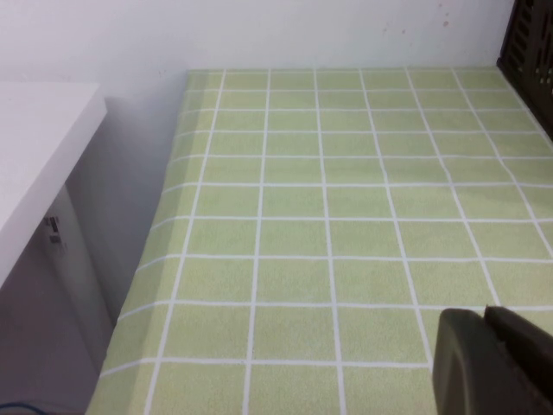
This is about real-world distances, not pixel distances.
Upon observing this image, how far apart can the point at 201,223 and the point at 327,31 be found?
28.3cm

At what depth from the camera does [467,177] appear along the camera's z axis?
1.352 ft

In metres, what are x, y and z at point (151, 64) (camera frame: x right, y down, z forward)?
(-0.134, -0.159, 0.562)

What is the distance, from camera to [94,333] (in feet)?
2.159

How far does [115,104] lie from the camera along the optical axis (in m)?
0.590

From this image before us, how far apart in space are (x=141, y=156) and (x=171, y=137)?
0.153ft

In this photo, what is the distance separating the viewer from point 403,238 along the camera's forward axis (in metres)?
0.358

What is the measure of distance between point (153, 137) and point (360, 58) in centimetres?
25.3

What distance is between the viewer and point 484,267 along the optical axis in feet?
1.103

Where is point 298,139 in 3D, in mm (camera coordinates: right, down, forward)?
(18, -65, 456)

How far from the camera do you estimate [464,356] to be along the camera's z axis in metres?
0.093

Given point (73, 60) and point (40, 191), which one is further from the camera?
point (73, 60)

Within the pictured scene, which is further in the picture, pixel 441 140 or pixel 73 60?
pixel 73 60

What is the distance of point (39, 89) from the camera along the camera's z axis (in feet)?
1.684

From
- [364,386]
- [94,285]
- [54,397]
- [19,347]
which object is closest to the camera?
[364,386]

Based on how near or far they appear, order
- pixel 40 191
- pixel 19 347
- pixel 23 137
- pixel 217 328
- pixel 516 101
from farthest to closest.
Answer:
pixel 19 347 > pixel 516 101 > pixel 23 137 > pixel 40 191 > pixel 217 328

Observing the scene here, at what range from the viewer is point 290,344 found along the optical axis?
0.290 m

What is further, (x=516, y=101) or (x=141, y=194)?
(x=141, y=194)

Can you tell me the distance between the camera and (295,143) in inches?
17.77

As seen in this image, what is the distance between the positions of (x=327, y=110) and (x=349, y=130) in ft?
0.137

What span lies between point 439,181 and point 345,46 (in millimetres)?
218

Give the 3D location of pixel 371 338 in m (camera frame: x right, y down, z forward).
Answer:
(0.052, 0.069, 0.293)

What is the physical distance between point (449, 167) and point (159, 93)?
0.327 metres
